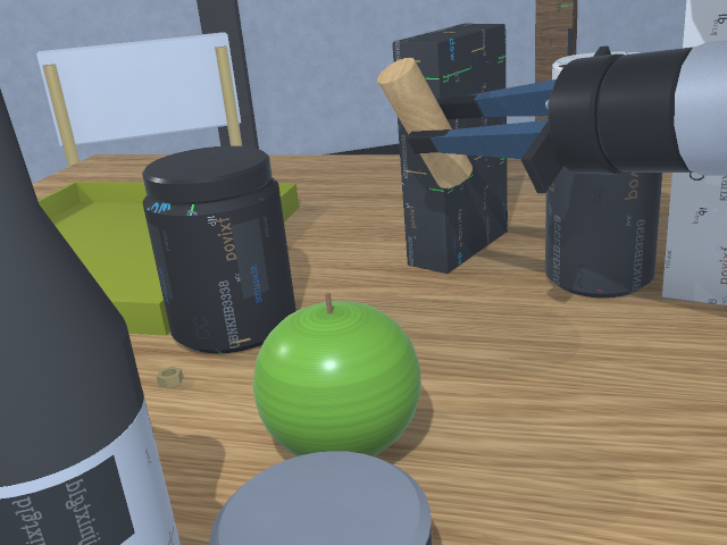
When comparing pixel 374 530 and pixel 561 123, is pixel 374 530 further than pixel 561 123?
No

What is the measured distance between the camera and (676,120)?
1.099ft

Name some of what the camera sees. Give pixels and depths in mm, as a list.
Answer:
- cylinder [423, 117]: 470 mm
- jar [219, 246]: 453 mm
- nut [169, 377]: 453 mm
- box [483, 196]: 589 mm

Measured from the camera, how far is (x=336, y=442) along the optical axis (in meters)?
0.341

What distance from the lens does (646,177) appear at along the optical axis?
1.555ft

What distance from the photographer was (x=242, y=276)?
464 mm

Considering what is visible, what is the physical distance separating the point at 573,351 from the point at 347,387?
0.580ft

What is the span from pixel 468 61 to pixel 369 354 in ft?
0.910

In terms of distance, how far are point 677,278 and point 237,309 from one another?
28.5cm

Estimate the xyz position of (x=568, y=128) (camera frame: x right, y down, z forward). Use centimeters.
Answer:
(10.3, -7.2, 37.7)

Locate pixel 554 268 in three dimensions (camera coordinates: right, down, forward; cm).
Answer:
(13.2, -0.3, 52.1)

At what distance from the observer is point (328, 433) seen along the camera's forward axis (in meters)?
0.338

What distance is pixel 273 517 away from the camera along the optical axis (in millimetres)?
294

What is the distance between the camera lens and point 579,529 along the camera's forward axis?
31.9cm

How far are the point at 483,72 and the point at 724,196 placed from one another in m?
0.193

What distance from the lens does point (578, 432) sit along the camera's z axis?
380mm

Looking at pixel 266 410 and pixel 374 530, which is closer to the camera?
pixel 374 530
